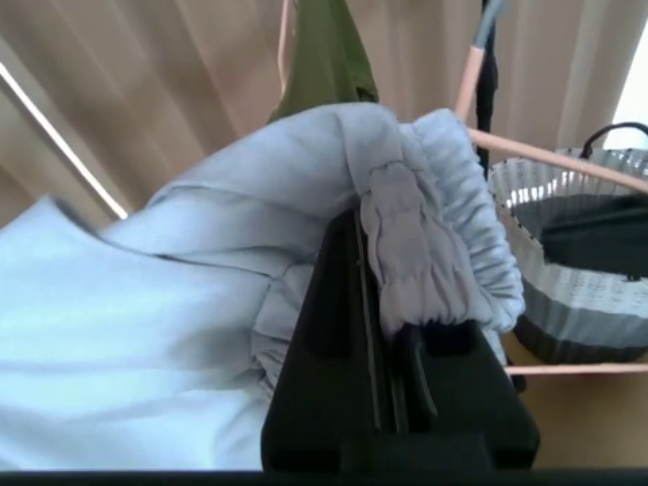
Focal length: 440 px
Please estimate how far the point at (532,182) lies from the point at (53,174). (Unit: inches) Answer: ~38.4 in
Please estimate how far the point at (543,39) lies from the point at (26,157). (Unit: inches) Answer: ~42.7 in
Please estimate how far the point at (589,452) lies from the point at (49,64). (Unit: inches) Answer: ~49.6 in
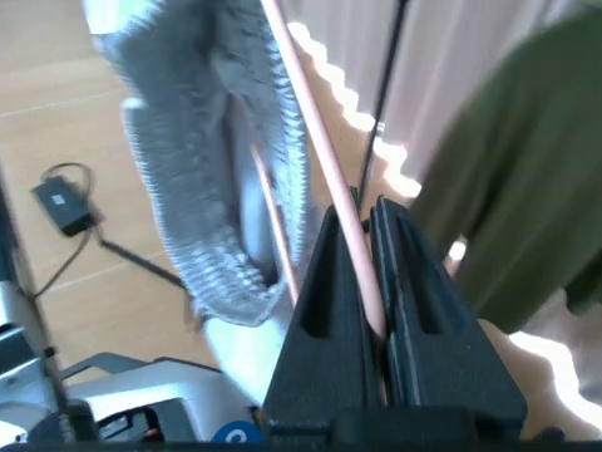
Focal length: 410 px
Please estimate how far the point at (38,401) lies from the point at (73,72). (Unit: inches) Answer: ~70.6 in
Please estimate how far the point at (409,172) lies from the point at (15,185). (Unit: inches) Answer: ~52.7 in
Please estimate how far the point at (64,98) lies from the point at (149,279). (Unit: inches) Answer: ~38.4 in
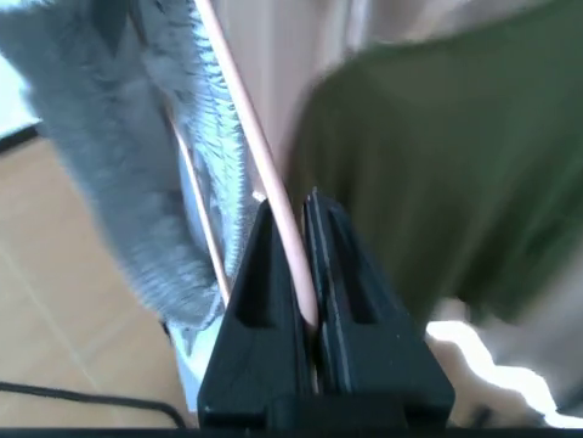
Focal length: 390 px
Please estimate how far the point at (43,196) lies from the point at (86,292). (Unit: inches) Answer: ~21.0 in
Please estimate how far the point at (22,212) lies from the point at (51,292). (Unit: inches) Answer: ~16.8 in
Please estimate how far the point at (136,403) lies from the point at (26,180). (Unit: inches) Answer: ~42.7 in
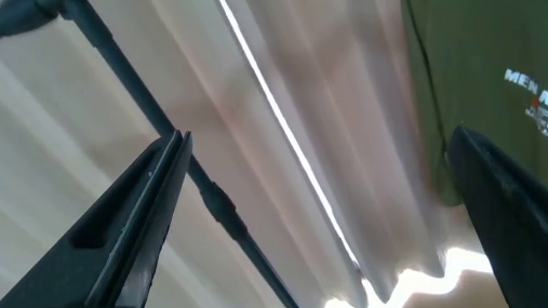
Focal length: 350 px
Please estimate how far the point at (537,156) lies from the point at (435,64). (Unit: inches) Answer: ~7.9 in
Please estimate how far the point at (162,44) lies from the point at (163,14). (Unit: inches) Answer: ~2.1 in
Please estimate how far the point at (197,76) lies from the point at (396,59). (Unit: inches) Answer: ~15.8 in
